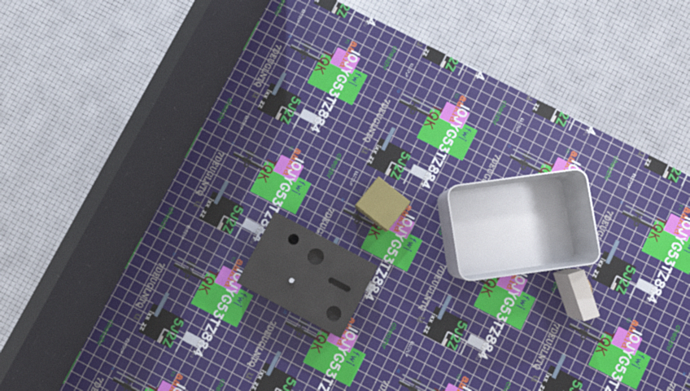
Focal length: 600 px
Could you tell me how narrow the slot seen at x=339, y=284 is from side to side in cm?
1.0 centimeters
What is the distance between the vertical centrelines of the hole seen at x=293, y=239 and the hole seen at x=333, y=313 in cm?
13.0 centimeters
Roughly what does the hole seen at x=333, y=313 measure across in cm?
2.4 centimeters
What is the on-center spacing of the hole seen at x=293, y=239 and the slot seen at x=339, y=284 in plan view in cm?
10.0 centimeters
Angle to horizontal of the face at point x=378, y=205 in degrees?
0 deg
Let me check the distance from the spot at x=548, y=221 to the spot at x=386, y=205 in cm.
27.8 centimeters
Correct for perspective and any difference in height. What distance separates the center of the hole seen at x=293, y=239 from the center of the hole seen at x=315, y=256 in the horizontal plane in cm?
4.4 centimeters
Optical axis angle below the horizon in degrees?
85 deg
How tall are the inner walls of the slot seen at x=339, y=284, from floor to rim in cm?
0.9 centimeters
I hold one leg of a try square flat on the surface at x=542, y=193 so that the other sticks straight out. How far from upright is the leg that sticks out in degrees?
0 deg
